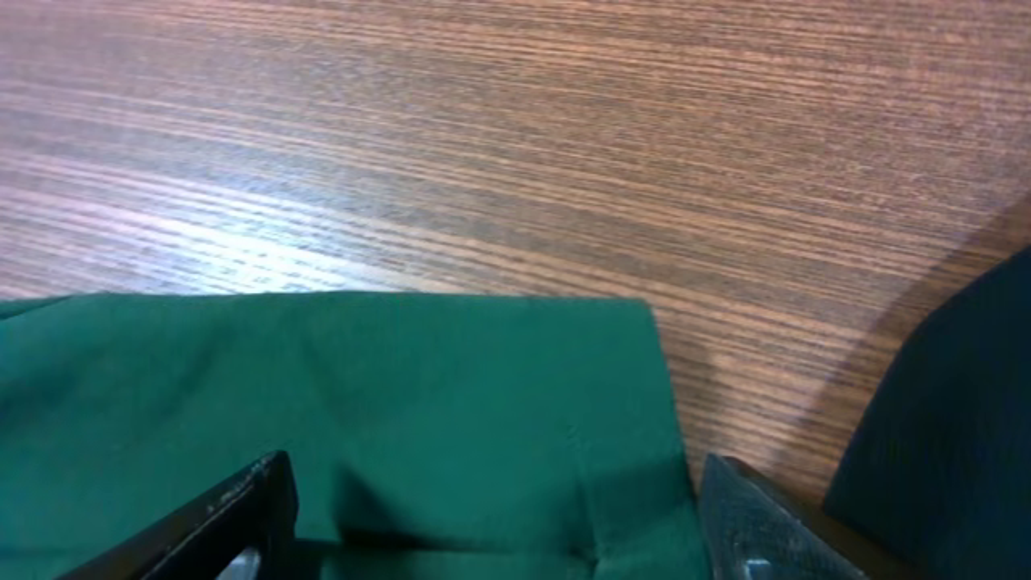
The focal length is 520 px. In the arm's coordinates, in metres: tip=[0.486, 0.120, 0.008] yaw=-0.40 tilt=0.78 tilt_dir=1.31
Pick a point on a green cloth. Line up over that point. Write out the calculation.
Green cloth: at (467, 413)
Going straight down, the gripper lands at: (517, 480)
Offset right in the picture ≈ -0.011 m
Offset up in the picture ≈ 0.014 m
Picture right, in the arm's axes = (cos(yaw), sin(yaw)) = (cos(-0.40), sin(-0.40)) = (0.921, -0.389)
Picture up, in the arm's axes = (-sin(yaw), cos(yaw)) = (0.389, 0.921)
Move = offset right × picture right + offset up × picture up = -0.011 × (0.921, -0.389) + 0.014 × (0.389, 0.921) = (-0.005, 0.017) m
New position = tip + move = (0.486, 0.120) + (-0.005, 0.017) = (0.481, 0.137) m
Distance to move = √((-0.005)² + 0.017²) = 0.018 m
Lined up to begin with (within 0.02 m)? 0.018 < 0.02, so yes
